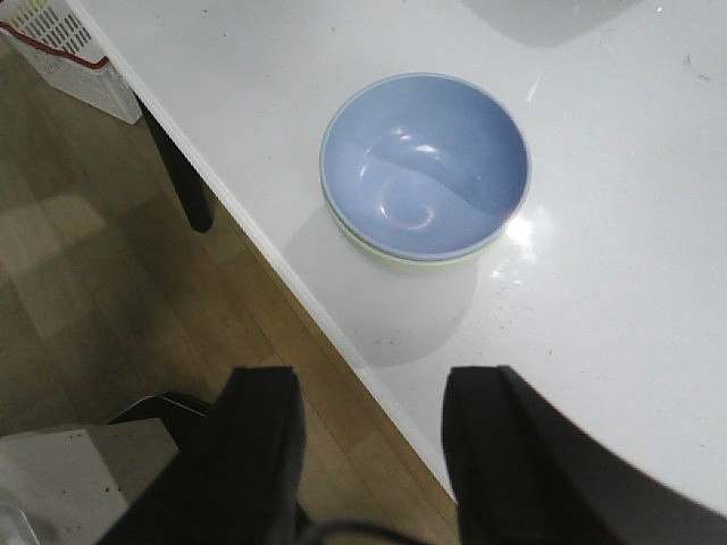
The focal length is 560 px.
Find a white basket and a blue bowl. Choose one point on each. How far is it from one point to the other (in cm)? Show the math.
White basket: pixel (57, 56), depth ≈ 127.1 cm
Blue bowl: pixel (425, 156), depth ≈ 41.5 cm
Offset in the image plane ≈ 82.3 cm
Depth offset = 127.1 − 41.5 = 85.6 cm
Straight-line distance = √(offset in the image plane² + depth offset²) = √(82.3² + 85.6²) = 118.7 cm
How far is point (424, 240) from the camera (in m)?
0.393
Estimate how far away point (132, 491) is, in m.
0.691
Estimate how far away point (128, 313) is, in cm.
122.2
